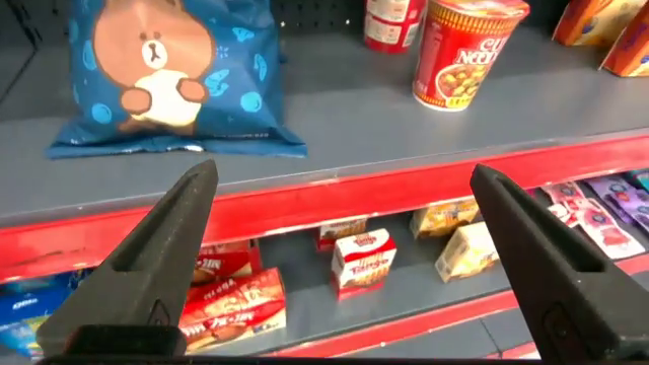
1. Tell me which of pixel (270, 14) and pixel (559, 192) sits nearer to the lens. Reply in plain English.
Depth-wise, of pixel (270, 14) and pixel (559, 192), the nearer is pixel (270, 14).
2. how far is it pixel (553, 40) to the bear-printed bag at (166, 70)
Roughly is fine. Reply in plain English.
Measured in 3D, the distance from pixel (553, 40) to the bear-printed bag at (166, 70) is 58 centimeters.
